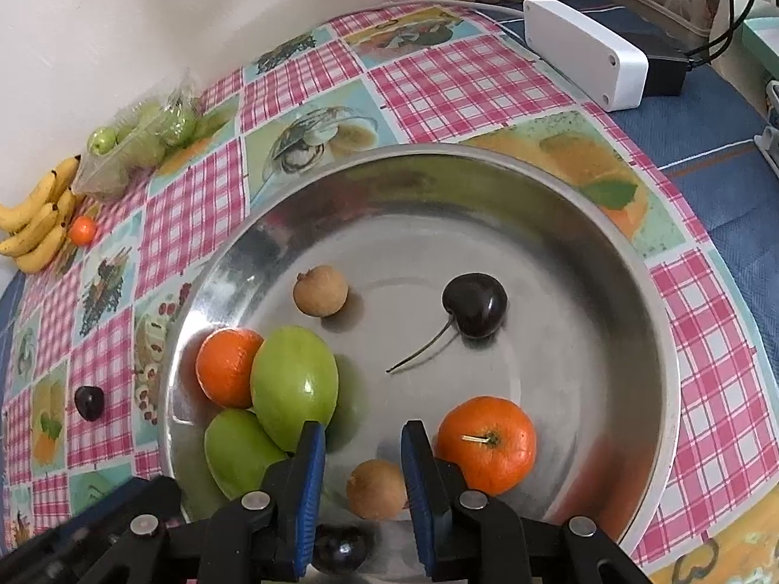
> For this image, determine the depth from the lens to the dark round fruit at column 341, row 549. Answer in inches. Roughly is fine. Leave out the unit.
5
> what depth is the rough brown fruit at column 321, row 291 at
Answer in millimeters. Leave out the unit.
171
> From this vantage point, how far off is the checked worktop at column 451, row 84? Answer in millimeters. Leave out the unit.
217
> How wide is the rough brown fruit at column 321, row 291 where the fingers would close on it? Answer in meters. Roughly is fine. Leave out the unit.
0.03
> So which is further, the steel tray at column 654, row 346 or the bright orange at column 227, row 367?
bright orange
